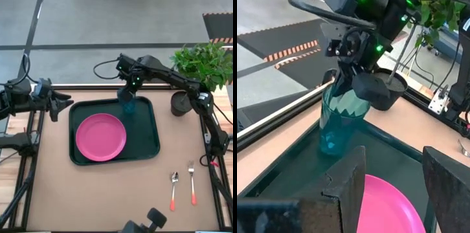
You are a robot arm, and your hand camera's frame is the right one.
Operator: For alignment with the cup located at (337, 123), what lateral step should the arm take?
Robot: Left by 8.9 cm
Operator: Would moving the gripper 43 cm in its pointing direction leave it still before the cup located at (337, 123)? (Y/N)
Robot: N
